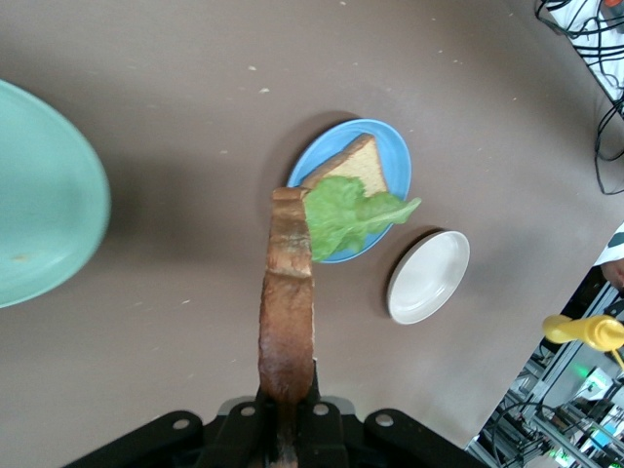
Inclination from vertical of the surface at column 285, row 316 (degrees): 38
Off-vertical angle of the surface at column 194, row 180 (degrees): 90
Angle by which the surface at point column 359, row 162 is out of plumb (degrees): 87
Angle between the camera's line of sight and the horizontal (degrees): 47
